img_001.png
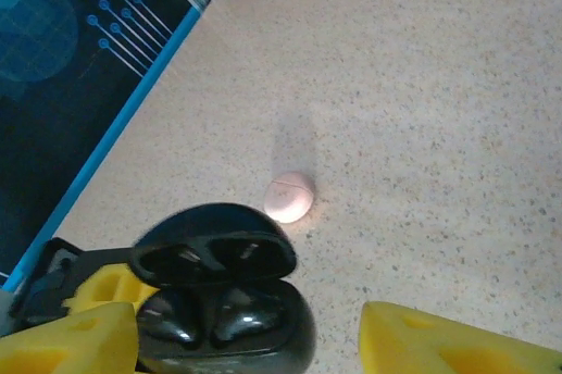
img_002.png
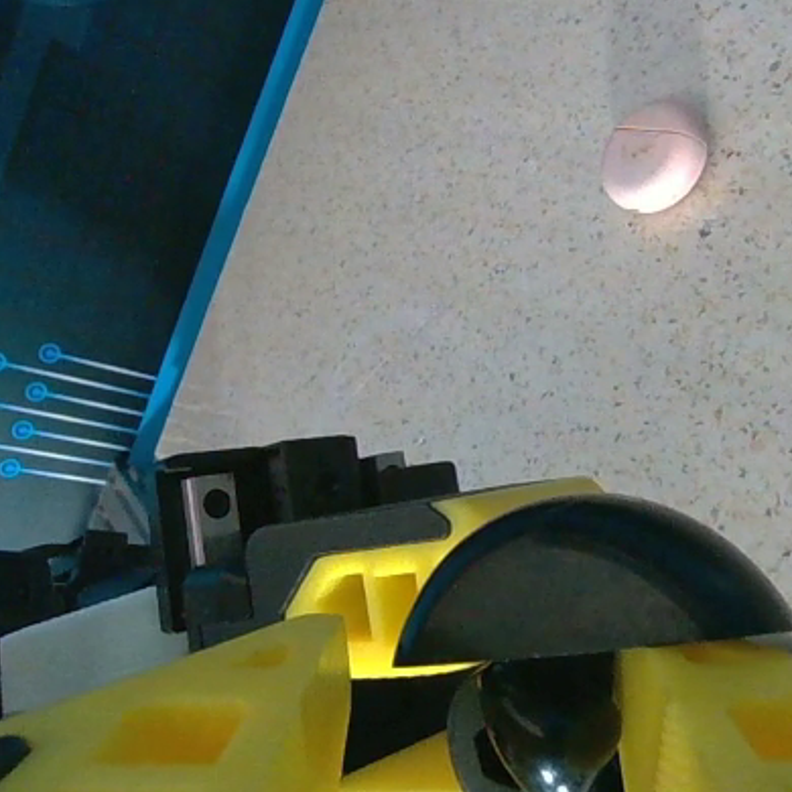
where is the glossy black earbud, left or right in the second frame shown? Right
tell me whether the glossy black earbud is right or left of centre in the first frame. Left
